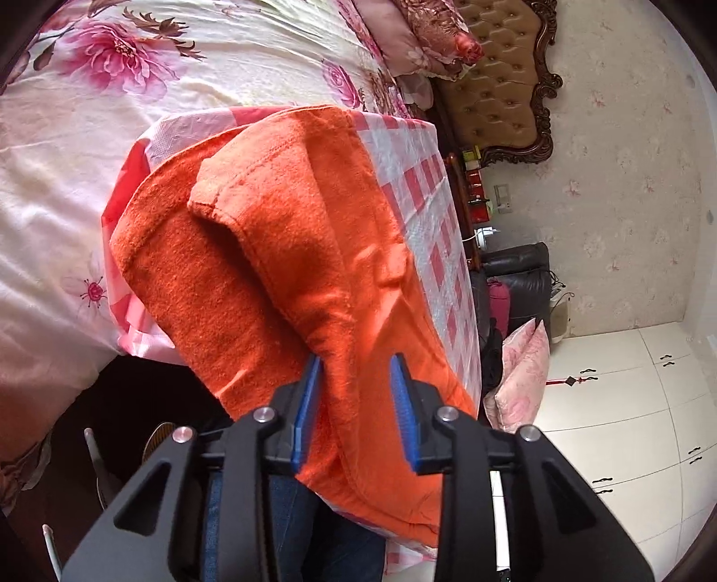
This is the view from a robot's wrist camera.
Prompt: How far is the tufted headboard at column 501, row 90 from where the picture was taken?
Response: Approximately 100.3 centimetres.

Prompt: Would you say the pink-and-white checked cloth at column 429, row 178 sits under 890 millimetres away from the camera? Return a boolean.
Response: True

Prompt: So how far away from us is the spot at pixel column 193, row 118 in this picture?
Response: Approximately 8.6 centimetres.

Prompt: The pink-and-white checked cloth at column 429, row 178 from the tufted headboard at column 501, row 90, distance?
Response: Approximately 123.0 centimetres.

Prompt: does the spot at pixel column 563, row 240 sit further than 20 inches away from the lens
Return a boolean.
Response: True

